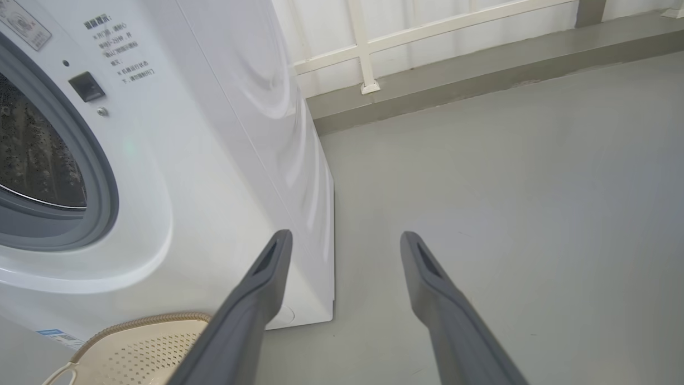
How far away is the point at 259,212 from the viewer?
0.977 feet

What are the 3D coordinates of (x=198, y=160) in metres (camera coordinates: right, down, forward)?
(-0.134, -0.030, 0.254)

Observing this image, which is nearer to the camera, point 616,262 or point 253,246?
point 253,246

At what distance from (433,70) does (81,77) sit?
1057 millimetres

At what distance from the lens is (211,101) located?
238 millimetres

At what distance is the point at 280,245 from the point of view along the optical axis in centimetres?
9.4

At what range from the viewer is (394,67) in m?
1.104

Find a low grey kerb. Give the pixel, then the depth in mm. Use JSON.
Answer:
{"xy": [482, 72], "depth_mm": 918}

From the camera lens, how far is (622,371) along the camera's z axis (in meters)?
0.324

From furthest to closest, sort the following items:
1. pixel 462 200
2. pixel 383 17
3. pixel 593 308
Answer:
pixel 383 17
pixel 462 200
pixel 593 308

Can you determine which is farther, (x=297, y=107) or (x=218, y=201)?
(x=297, y=107)

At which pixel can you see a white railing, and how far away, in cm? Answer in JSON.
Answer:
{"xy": [365, 44], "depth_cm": 93.1}

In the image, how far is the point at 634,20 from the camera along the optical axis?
0.894 metres

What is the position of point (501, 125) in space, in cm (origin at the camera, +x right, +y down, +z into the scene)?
(45.3, -19.0, 78.7)

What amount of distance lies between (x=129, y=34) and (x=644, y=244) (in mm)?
711

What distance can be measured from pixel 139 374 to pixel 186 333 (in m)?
0.153

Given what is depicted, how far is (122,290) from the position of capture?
0.388 metres

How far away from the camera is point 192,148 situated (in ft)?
0.805

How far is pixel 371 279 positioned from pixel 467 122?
59.4 centimetres
